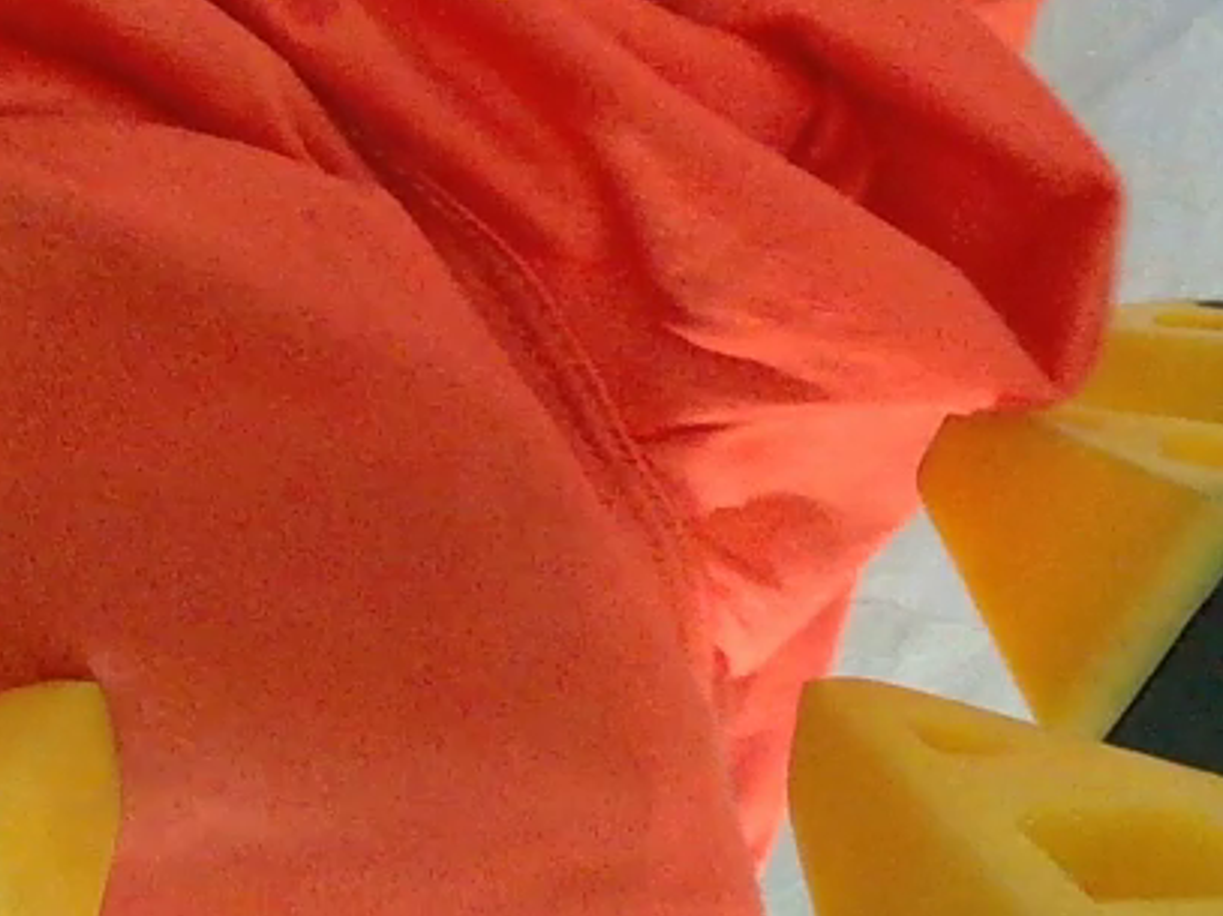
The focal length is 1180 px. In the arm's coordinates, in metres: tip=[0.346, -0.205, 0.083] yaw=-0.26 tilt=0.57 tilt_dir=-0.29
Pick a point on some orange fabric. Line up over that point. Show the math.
Orange fabric: at (295, 157)
Going straight down, the gripper lands at: (411, 692)
Error right in the image ~ 0.005 m, after correcting for the viewing angle (in raw pixels, the point is left of the landing spot)
Error up in the image ~ 0.037 m
Image right, in the arm's axes = (cos(yaw), sin(yaw)) = (cos(-0.26), sin(-0.26)) = (0.966, -0.257)
Image up, in the arm's axes = (-sin(yaw), cos(yaw)) = (0.257, 0.966)
Move = error right * image right + error up * image up = 0.005 * (0.966, -0.257) + 0.037 * (0.257, 0.966) = (0.014, 0.034) m
Goal = tip + move = (0.346, -0.205) + (0.014, 0.034) = (0.360, -0.171) m
Distance to move = sqrt(0.014**2 + 0.034**2) = 0.037 m
Lined up before moving (within 0.02 m)? 0.037 >= 0.02, so no
